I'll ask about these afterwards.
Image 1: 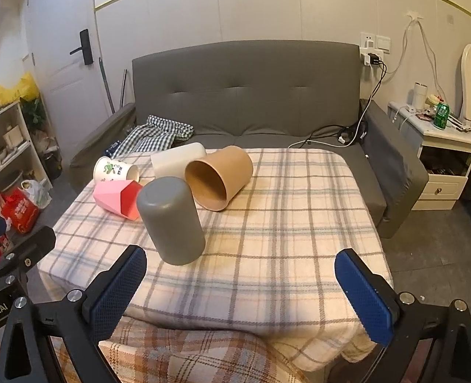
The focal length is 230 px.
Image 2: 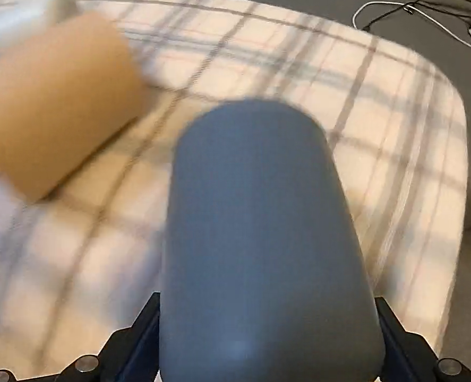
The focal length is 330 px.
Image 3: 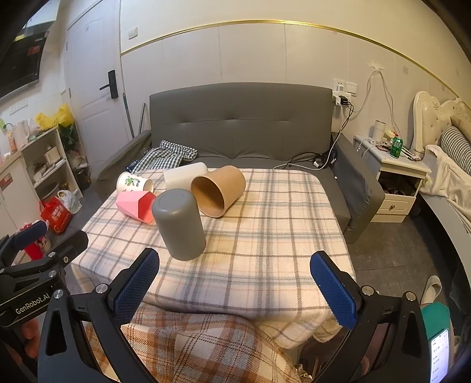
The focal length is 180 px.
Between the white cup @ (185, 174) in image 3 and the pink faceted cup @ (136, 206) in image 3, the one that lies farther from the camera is the white cup.
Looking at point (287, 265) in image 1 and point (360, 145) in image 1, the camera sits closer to point (287, 265) in image 1.
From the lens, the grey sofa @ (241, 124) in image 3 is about 97 centimeters away.
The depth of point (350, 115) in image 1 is 90 centimeters.
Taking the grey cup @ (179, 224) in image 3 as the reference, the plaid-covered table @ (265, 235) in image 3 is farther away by 8 centimeters.
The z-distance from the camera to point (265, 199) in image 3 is 40 centimeters.
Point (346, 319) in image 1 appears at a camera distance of 20 centimeters.
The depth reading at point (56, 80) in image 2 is 13 centimeters.
